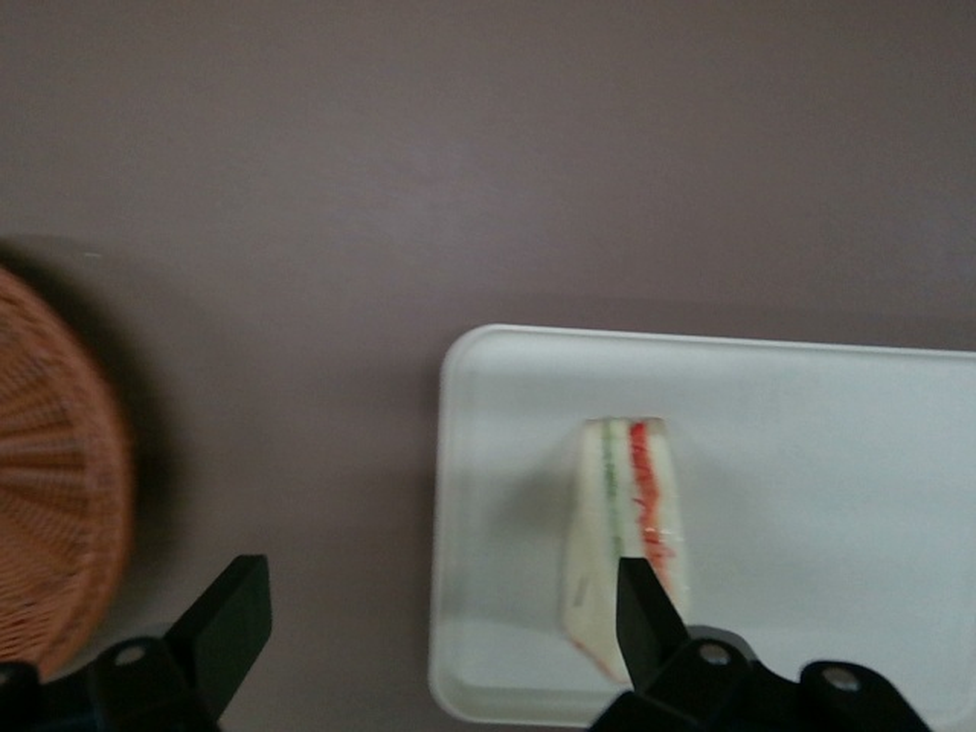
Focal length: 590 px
The sandwich near x=626, y=519 sits 188 millimetres from the gripper's fingertips.
Centering the tool tip on the basket near x=48, y=488 calls for a sideways translation of 261 millimetres to the left.
The fingertips would draw level with the tray near x=824, y=443 after a forward move of 205 millimetres.
Relative to the end effector, the tray near x=824, y=443 falls on the right.
